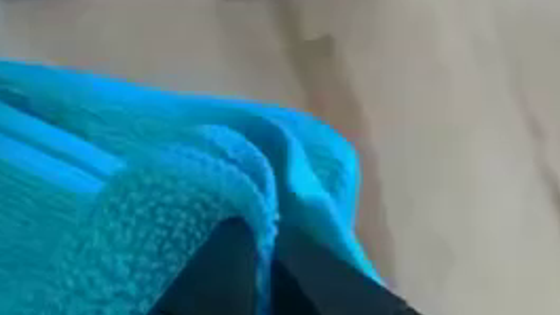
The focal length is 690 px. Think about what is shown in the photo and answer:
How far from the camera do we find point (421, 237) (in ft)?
0.518

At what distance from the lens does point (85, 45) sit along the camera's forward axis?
0.168 m

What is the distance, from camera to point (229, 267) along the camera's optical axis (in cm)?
8.6

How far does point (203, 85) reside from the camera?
16.5 cm

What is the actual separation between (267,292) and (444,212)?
0.075 meters

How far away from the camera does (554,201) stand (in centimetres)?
15.7

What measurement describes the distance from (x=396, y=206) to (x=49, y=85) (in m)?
0.083

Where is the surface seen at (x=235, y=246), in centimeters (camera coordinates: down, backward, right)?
(1.2, -9.3, -0.6)

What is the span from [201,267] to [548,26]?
11.3cm

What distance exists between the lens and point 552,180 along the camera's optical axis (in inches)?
6.21

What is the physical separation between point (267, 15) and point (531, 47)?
61 millimetres

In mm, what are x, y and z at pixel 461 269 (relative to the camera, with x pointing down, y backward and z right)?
(24, -156, 39)

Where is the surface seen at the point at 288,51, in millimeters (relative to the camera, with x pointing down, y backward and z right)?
(-25, -165, 2)

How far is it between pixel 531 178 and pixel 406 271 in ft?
0.112

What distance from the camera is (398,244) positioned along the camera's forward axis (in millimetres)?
158

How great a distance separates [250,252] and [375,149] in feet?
0.242

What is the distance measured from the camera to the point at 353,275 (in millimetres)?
86

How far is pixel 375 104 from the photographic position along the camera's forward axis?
162 mm
